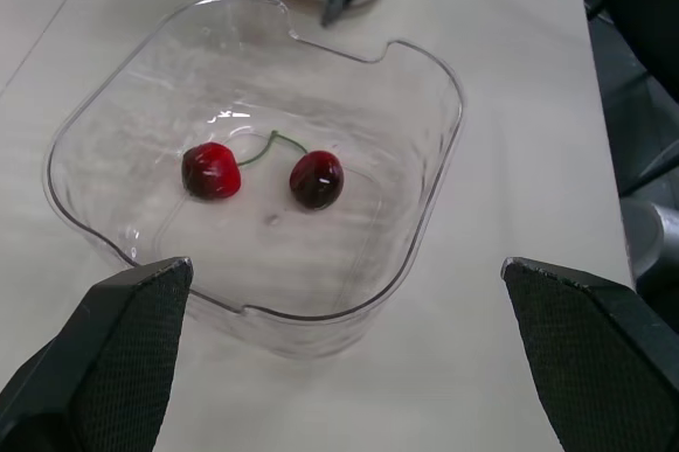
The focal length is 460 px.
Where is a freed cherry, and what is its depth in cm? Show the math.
Pixel: (209, 171)
Edge pixels: (200, 144), (218, 199)
Span in pixels = sqrt((218 - 200)^2 + (199 - 144)^2) = 58 px
Actual span ≈ 3.0 cm
Distance from the camera = focal length * actual span / span in pixels = 460 * 3.0 / 58 = 23.8 cm
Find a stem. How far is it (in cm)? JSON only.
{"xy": [275, 133], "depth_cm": 28.3}
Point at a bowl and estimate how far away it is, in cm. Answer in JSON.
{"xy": [293, 279], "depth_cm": 23.7}
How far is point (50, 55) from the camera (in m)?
0.307
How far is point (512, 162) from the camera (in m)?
0.282
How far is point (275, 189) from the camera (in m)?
0.263
